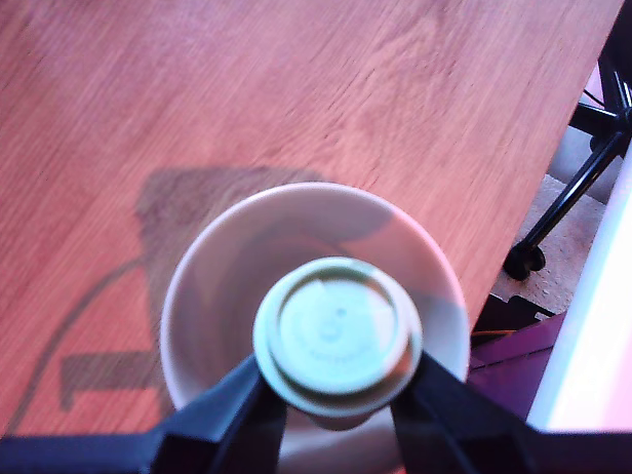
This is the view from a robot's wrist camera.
Estimate the distance from the camera to the coffee capsule at pixel <338, 334>. Use inches. 3.8 inches.
How far does the camera sit from the spot at <338, 102>, in inches? 9.1 inches.
From the camera's point of view, is the spot at <355, 198> or the spot at <337, 315> farther away? The spot at <355, 198>.
Checking: how far is the spot at <472, 461> from my camera right now, in inches? 2.8 inches.
What is the depth value of the spot at <61, 122>, in inches? 8.5 inches.
Does the spot at <580, 251> fall at a range of less than 20 inches from the camera? No.
Calculate the distance from the coffee capsule at pixel <338, 334> to the spot at <0, 61>. Use inches. 8.9 inches.
